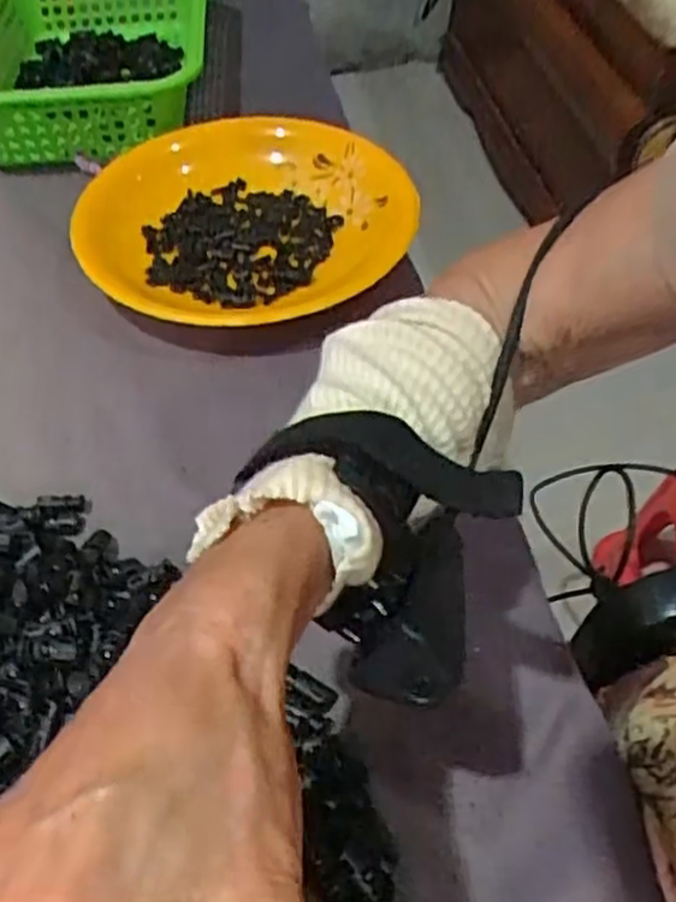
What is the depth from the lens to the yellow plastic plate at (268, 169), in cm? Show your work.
Opposite edges: (69, 223), (418, 221)
True size across the view ~ 25.3 cm
Apparent size = sqrt((418 - 69)**2 + (223 - 221)**2) = 349 px
Focal length ~ 810 px
Depth = focal length * true size / apparent size = 810 * 25.3 / 349 = 58.7 cm
